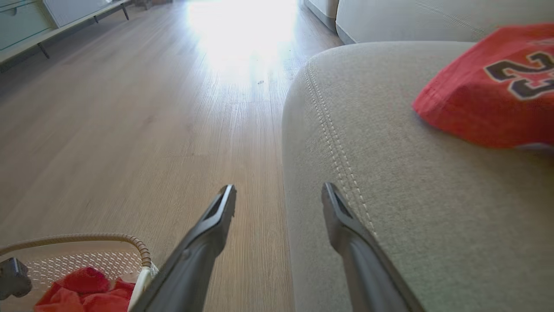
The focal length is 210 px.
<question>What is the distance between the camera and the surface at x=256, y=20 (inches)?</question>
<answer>69.4 in</answer>
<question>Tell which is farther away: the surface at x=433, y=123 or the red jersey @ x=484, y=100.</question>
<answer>The surface at x=433, y=123</answer>
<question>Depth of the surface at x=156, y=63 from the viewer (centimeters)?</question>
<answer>120.1 cm</answer>
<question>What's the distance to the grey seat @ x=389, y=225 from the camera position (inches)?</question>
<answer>5.2 in</answer>
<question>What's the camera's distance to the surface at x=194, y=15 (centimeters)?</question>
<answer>195.3 cm</answer>
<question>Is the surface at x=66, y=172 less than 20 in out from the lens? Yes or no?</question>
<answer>No</answer>
